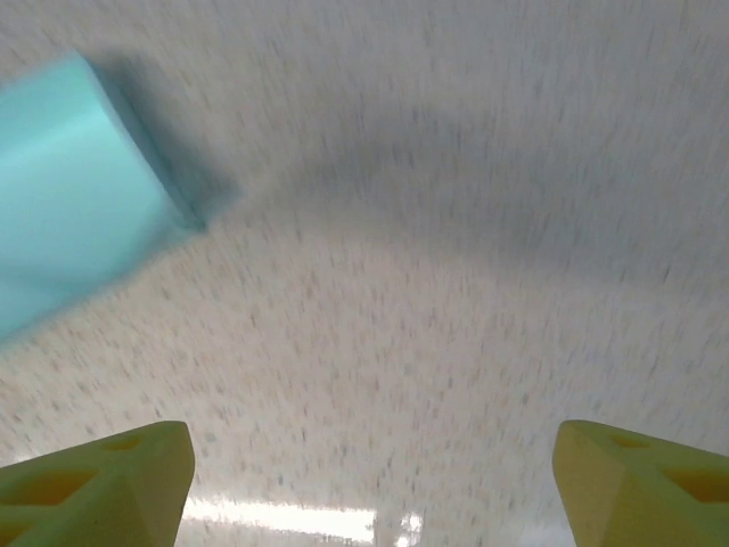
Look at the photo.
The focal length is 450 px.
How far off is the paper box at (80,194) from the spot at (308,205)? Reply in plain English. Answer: Straight-line distance, the spot at (308,205) to the paper box at (80,194): 134 millimeters.
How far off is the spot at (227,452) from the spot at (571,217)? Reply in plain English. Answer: Straight-line distance, the spot at (571,217) to the spot at (227,452): 266 millimeters.
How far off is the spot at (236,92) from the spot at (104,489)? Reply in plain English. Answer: Straight-line distance, the spot at (104,489) to the spot at (236,92): 264 millimeters.
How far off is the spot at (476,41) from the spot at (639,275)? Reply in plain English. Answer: Straight-line distance, the spot at (639,275) to the spot at (476,41): 194 millimeters.
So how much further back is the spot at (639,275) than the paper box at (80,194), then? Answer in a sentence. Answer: Along the depth axis, the spot at (639,275) lies beyond the paper box at (80,194) by 39 millimeters.
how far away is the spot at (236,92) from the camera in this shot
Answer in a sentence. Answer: From the viewpoint of this photo, the spot at (236,92) is 280 millimeters away.
